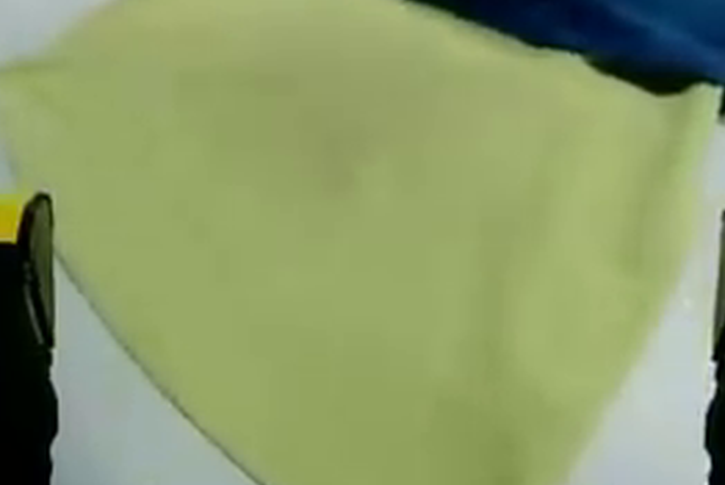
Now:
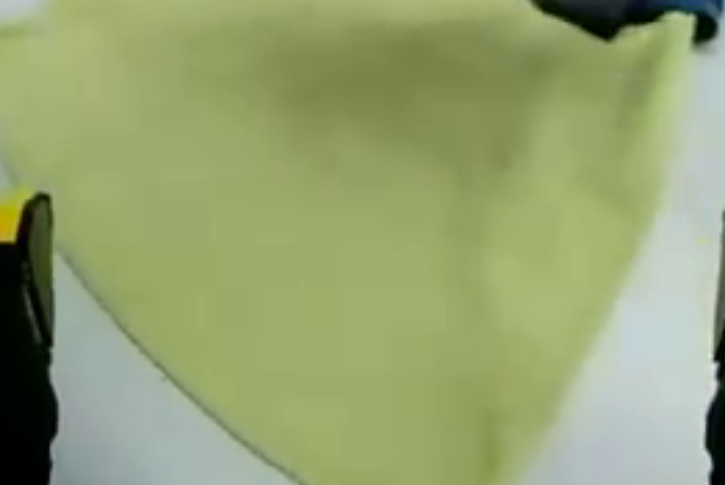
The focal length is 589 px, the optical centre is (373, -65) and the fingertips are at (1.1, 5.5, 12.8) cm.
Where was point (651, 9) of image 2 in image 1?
[680, 78]
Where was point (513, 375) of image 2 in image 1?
[528, 426]
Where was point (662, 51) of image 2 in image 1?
[688, 120]
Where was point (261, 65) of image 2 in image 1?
[282, 106]
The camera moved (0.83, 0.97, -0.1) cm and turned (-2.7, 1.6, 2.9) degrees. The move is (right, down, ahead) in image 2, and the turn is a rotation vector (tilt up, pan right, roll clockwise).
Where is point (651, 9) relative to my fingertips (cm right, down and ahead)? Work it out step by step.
Same point in image 1: (680, 78)
Lens distortion: too large to triangulate
Depth ≈ 25.3 cm
Right of the camera ≈ 13.0 cm
Down from the camera ≈ 3.5 cm
Offset = (right, down, depth) - fingertips = (13.0, 3.5, 25.3) - (1.1, 5.5, 12.8) = (11.9, -2.0, 12.5) cm
Between the fingers? no
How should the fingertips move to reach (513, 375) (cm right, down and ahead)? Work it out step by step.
Same point in image 1: (528, 426)
Lens distortion: too large to triangulate
Depth ≈ 14.0 cm
Right of the camera ≈ 4.3 cm
Down from the camera ≈ 13.5 cm
Offset = (right, down, depth) - fingertips = (4.3, 13.5, 14.0) - (1.1, 5.5, 12.8) = (3.2, 8.0, 1.2) cm
Between the fingers? no
